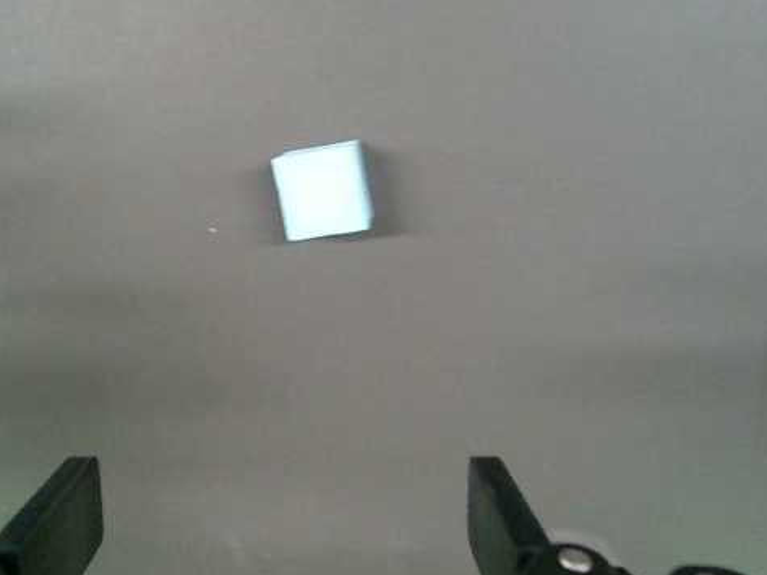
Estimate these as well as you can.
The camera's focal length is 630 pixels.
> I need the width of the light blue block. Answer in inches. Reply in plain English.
I'd estimate 2.5 inches.
